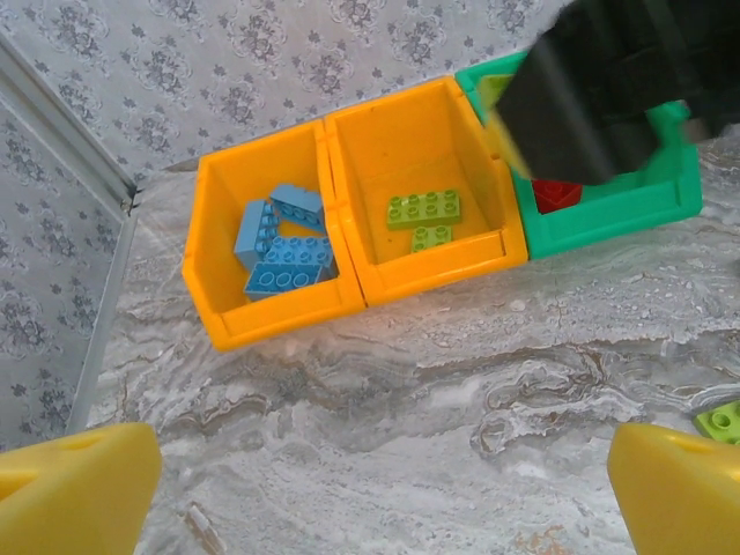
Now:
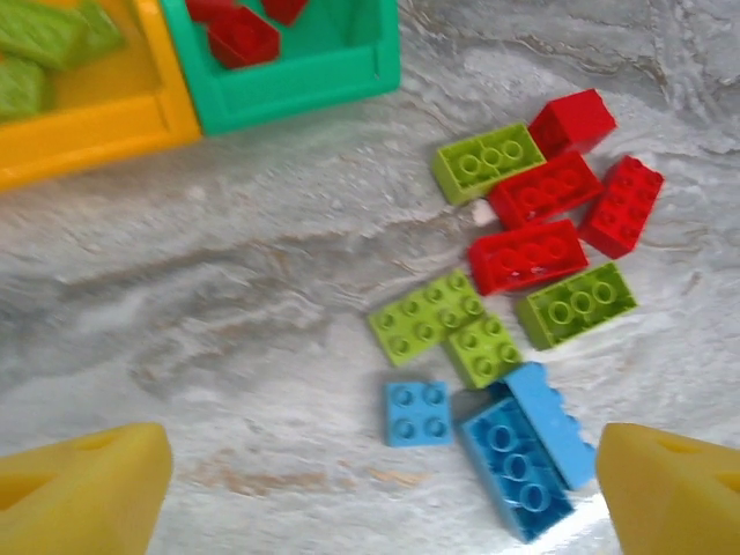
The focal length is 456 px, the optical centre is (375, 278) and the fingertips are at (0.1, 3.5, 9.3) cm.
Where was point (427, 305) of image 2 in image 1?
out of view
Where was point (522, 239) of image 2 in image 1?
out of view
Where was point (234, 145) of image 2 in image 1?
[546, 268]
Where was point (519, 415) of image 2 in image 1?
out of view
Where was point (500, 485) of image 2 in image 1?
out of view
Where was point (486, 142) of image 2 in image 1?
out of view
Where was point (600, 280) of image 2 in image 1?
out of view
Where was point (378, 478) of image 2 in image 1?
out of view
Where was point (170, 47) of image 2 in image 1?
[514, 198]
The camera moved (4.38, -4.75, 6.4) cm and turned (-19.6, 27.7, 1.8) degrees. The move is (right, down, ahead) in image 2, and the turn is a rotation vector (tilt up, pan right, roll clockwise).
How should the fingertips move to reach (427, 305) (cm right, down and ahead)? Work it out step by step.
Same point in image 1: out of view, so can't triangulate
Depth by eye ≈ 26.0 cm
Right of the camera = (x − centre x) × depth / focal length = (427 − 375) × 26.0 / 456 = 3.0 cm
Down from the camera = (y − centre y) × depth / focal length = (305 − 278) × 26.0 / 456 = 1.5 cm
From the fingertips = (right, down, depth) − fingertips = (3.0, 1.5, 26.0) − (0.1, 3.5, 9.3) = (2.9, -2.0, 16.7) cm
Between the fingers? no
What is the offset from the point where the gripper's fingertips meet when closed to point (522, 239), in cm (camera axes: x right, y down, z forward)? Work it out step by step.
Same point in image 1: out of view, so can't triangulate
Depth by eye ≈ 26.8 cm
Right of the camera = (x − centre x) × depth / focal length = (522 − 375) × 26.8 / 456 = 8.6 cm
Down from the camera = (y − centre y) × depth / focal length = (239 − 278) × 26.8 / 456 = -2.3 cm
From the fingertips = (right, down, depth) − fingertips = (8.6, -2.3, 26.8) − (0.1, 3.5, 9.3) = (8.5, -5.8, 17.5) cm
Between the fingers? no
